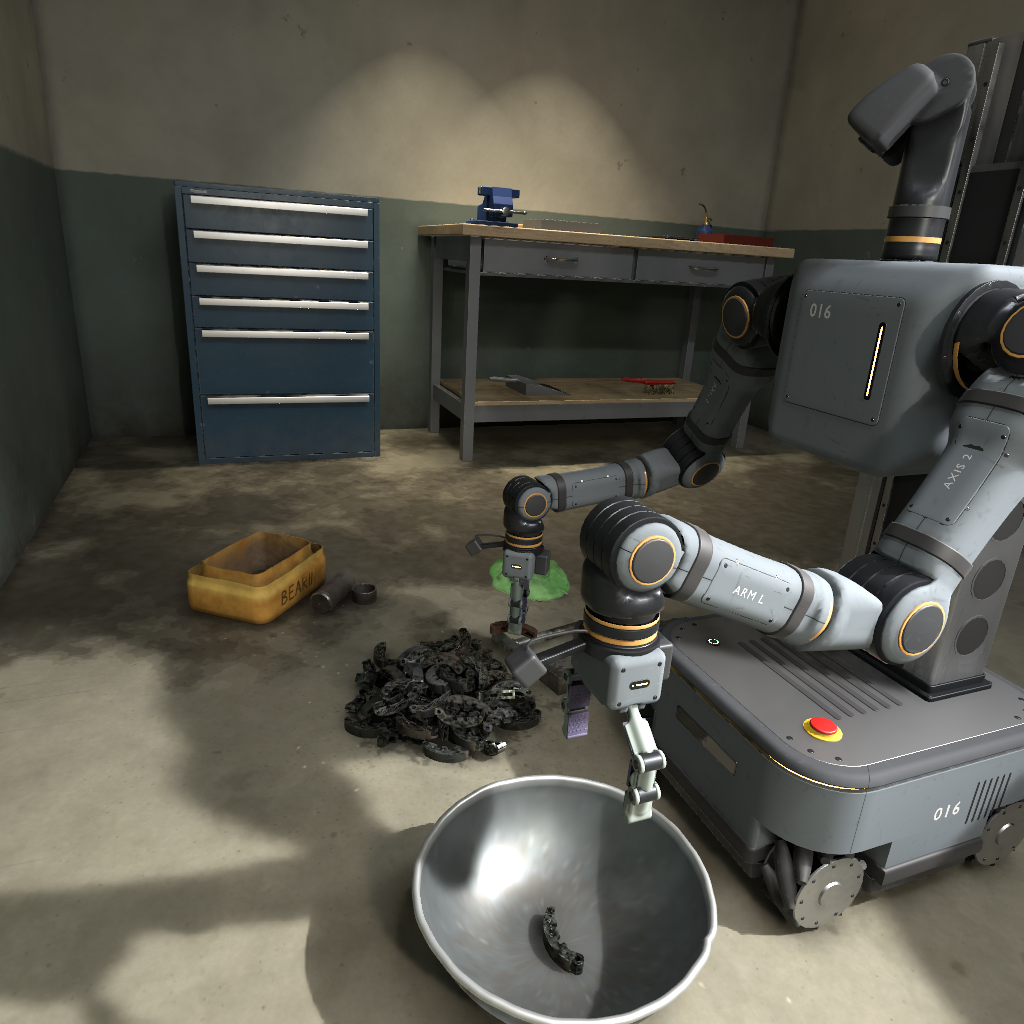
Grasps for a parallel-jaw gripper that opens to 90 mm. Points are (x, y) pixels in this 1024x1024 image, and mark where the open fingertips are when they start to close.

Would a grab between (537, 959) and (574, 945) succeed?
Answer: Yes

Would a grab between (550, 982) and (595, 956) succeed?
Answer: Yes

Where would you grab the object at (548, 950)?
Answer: [[543, 964], [565, 934]]

